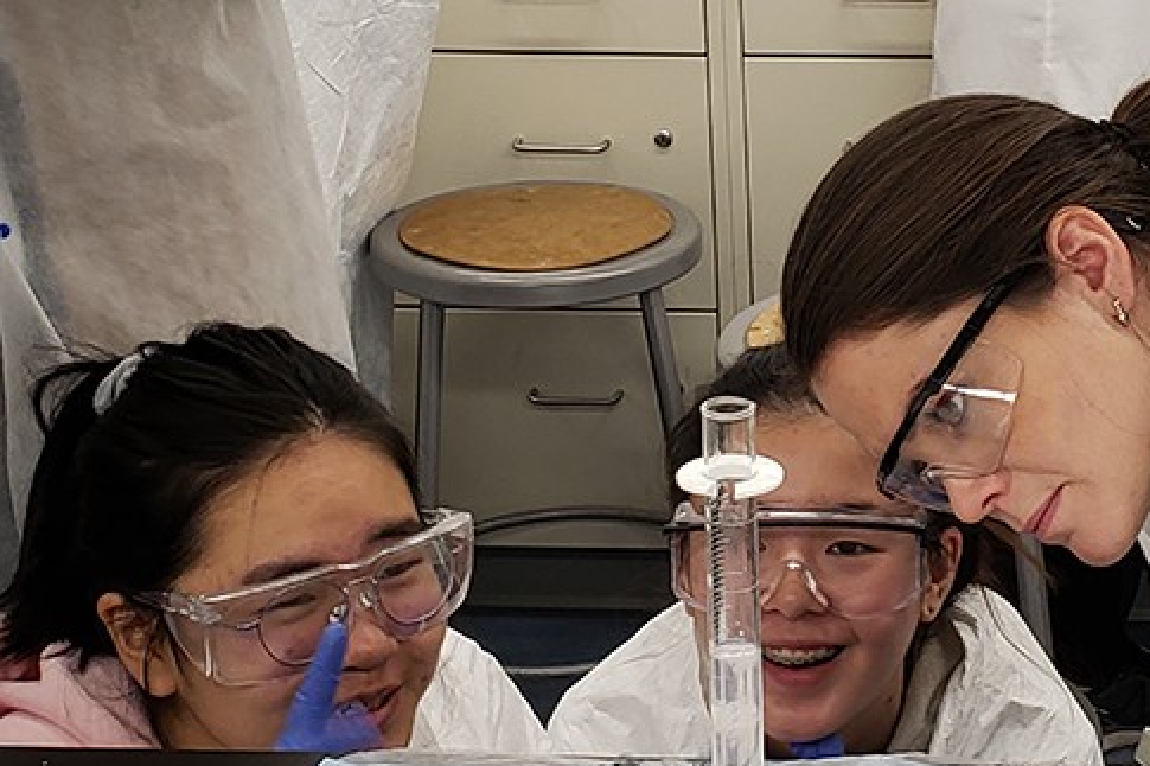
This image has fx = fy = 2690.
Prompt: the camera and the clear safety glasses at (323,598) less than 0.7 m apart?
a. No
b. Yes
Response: a

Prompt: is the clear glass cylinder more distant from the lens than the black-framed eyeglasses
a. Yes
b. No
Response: b

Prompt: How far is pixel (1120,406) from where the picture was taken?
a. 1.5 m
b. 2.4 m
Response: a

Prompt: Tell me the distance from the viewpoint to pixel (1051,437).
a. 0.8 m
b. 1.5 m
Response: b

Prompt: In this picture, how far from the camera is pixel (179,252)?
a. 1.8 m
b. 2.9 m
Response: a

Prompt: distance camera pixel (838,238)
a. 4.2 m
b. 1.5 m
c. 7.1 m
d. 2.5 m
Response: b

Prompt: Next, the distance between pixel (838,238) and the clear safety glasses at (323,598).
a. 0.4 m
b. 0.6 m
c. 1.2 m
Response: a

